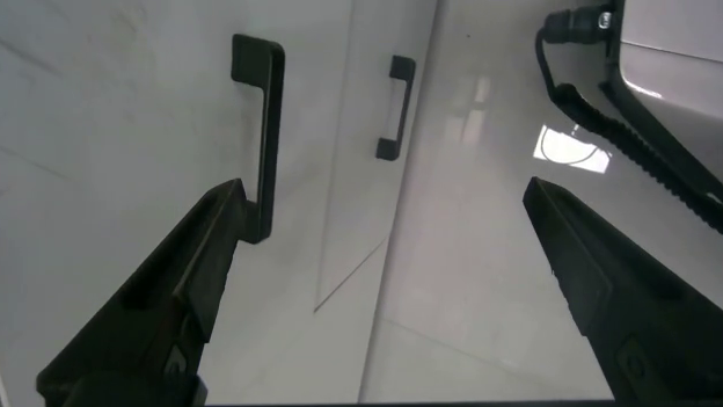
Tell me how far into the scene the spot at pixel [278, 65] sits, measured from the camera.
About 19.6 centimetres
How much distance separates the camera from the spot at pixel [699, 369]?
About 6.2 centimetres
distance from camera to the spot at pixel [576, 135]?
About 51.4 centimetres
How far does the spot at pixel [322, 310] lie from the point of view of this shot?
About 39.2 centimetres
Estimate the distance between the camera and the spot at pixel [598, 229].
About 9.3 centimetres
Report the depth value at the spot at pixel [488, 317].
About 63.1 centimetres
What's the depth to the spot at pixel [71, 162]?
About 14.0 centimetres
